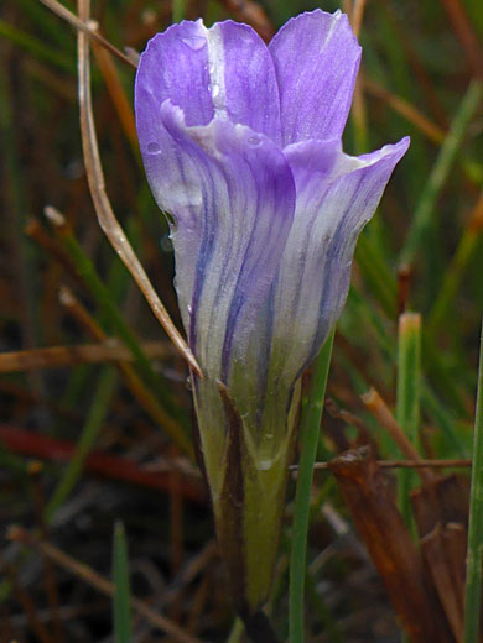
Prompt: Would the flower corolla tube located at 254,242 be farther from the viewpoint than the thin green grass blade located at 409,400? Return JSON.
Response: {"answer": false}

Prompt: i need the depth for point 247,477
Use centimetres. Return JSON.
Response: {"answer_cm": 9.6}

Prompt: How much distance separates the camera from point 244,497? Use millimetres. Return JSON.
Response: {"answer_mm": 96}

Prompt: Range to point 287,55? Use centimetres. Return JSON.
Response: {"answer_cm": 9.2}

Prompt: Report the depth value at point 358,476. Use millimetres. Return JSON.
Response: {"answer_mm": 104}

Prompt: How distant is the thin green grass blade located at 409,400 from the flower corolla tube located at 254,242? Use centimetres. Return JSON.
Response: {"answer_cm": 2.7}

